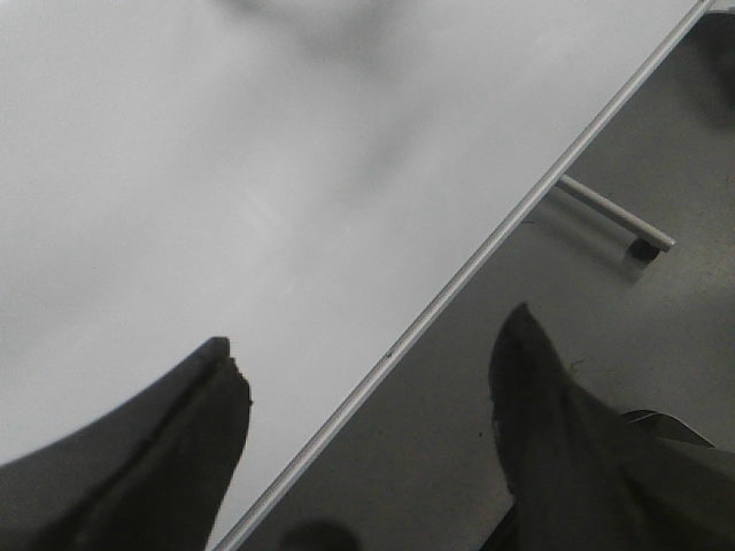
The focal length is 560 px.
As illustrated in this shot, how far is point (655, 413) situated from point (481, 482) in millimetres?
337

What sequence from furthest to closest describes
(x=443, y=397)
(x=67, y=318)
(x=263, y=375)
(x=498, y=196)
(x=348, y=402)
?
1. (x=443, y=397)
2. (x=498, y=196)
3. (x=348, y=402)
4. (x=263, y=375)
5. (x=67, y=318)

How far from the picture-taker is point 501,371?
11.5 cm

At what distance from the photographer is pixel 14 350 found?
1.032 feet

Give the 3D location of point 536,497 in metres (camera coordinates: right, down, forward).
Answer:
(0.028, 0.041, 0.094)

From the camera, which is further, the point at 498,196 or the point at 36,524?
the point at 498,196

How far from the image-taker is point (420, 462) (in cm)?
110.1

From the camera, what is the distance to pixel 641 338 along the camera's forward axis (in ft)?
3.829

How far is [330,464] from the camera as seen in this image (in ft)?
3.661

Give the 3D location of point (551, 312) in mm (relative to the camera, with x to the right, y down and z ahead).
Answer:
(391, 134, 1205)

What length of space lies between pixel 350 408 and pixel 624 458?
41.1cm

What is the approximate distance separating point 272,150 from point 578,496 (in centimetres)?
32.2

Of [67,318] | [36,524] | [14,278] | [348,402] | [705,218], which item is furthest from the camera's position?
[705,218]

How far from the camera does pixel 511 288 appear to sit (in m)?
1.237

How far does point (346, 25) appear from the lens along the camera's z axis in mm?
378

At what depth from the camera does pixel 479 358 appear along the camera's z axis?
1.177 m

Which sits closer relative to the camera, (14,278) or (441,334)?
(14,278)

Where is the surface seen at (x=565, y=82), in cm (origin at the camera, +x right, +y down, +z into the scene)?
(18.1, -15.4, 52.1)

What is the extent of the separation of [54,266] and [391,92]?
248mm

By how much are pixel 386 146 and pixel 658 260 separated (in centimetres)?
103.0

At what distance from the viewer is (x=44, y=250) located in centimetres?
31.3

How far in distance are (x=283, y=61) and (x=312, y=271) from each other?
147mm

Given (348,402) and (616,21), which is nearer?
(348,402)
